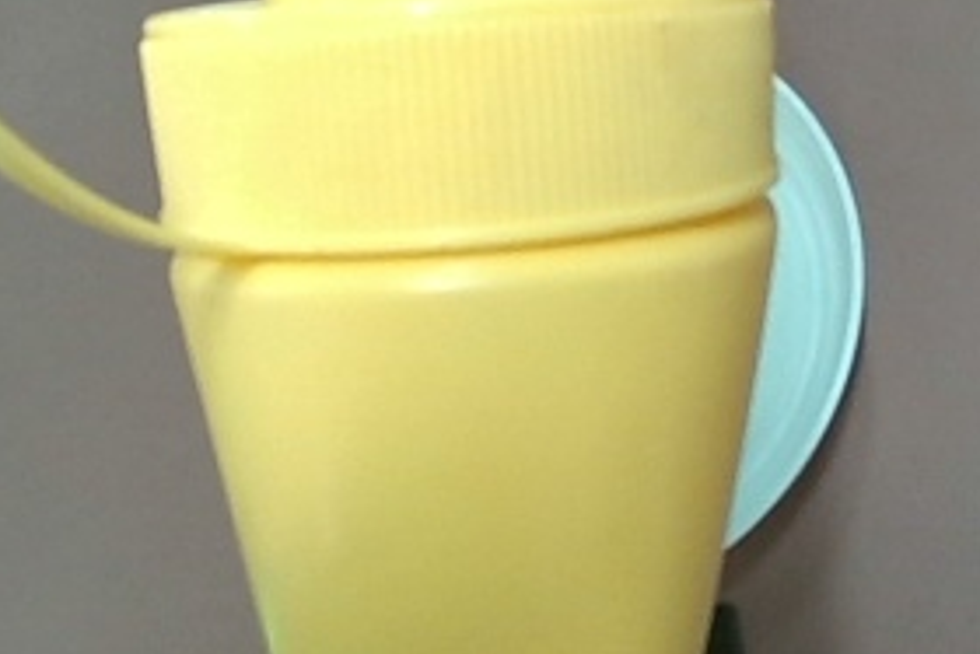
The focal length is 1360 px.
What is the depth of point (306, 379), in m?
0.092
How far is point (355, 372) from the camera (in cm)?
9.1
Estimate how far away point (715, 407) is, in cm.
10.1
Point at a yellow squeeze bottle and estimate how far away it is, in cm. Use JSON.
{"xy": [474, 138], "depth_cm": 8.8}
